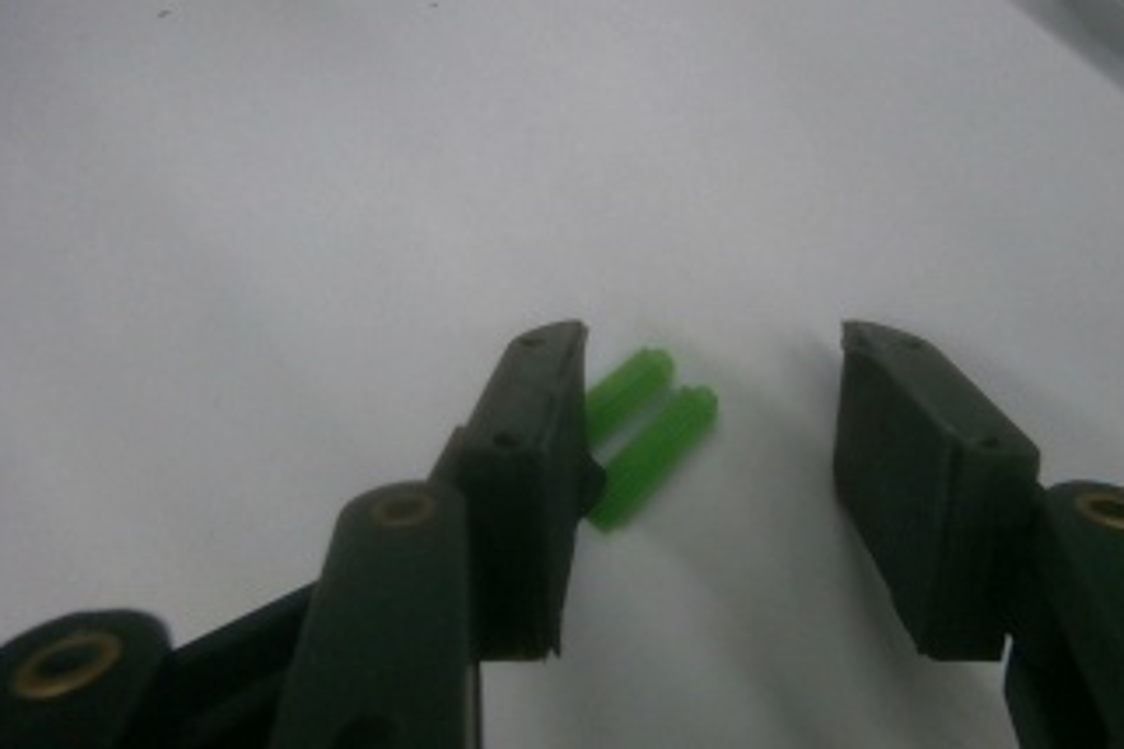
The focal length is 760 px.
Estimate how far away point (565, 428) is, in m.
0.08
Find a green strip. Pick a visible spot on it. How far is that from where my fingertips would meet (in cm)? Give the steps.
Where the fingertips would meet: pixel (707, 388), depth ≈ 11.2 cm
Green strip: pixel (639, 467), depth ≈ 11.2 cm
Ahead = object depth − fingertip depth = 11.2 − 11.2 = 0.0 cm
Right of the fingertips ≈ -1.0 cm
Down from the fingertips ≈ 1.2 cm
Total distance = √(ahead² + right² + down²) = √(0.0² + (-1.0)² + 1.2²) = 1.6 cm
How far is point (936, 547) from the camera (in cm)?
7.0
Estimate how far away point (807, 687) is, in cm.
10.5
